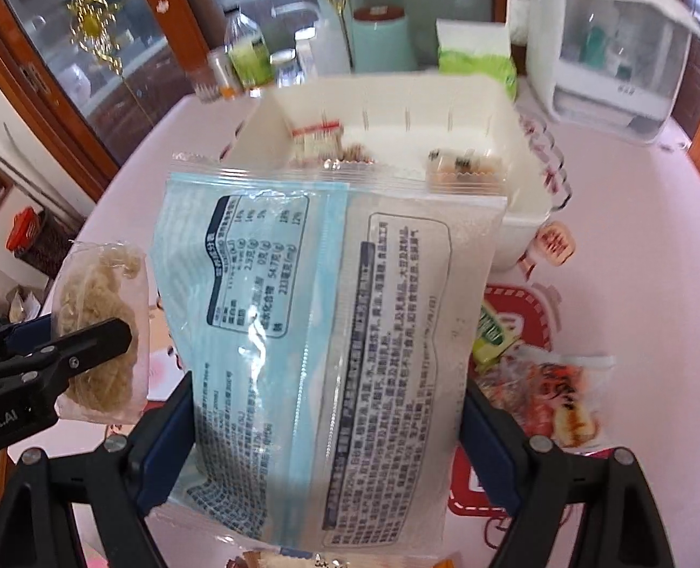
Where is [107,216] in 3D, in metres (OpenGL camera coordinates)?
(-0.430, 0.122, -0.465)

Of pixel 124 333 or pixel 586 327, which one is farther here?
pixel 586 327

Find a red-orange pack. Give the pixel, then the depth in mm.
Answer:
(552,392), 198 mm

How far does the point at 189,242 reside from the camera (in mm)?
93

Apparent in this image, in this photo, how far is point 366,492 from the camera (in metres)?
0.080

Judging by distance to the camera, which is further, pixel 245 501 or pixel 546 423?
pixel 546 423

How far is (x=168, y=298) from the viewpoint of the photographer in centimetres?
9.7

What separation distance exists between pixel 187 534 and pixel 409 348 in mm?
304

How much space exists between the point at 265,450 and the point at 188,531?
0.864 feet

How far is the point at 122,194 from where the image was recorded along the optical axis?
48.5 centimetres

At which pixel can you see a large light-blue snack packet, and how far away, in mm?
[326,344], 83 mm

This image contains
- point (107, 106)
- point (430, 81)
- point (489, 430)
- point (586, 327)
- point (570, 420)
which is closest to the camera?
point (489, 430)

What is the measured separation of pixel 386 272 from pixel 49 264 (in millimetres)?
1578

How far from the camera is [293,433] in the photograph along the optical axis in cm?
8.0

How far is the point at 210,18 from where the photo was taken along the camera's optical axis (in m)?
0.482

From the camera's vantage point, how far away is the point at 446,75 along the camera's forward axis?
1.133ft

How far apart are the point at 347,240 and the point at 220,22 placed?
729 mm

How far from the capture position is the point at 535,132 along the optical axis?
0.397m

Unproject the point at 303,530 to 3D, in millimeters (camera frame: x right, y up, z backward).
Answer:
(-13, -73, -77)
